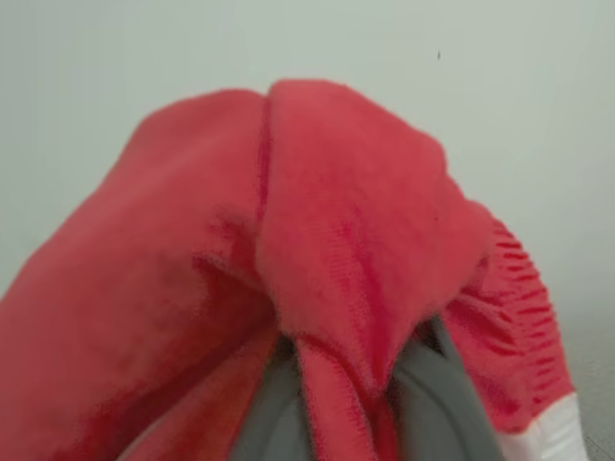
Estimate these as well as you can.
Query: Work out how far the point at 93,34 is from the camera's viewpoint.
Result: 0.525 m
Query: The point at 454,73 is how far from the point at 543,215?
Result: 0.280 m
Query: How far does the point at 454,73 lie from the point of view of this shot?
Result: 0.683 m
